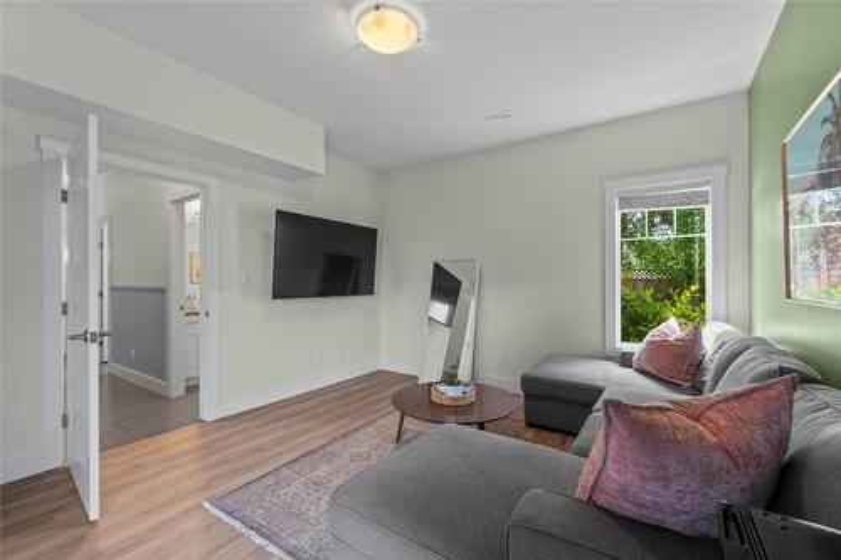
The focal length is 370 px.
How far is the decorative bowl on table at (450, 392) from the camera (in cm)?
237.7
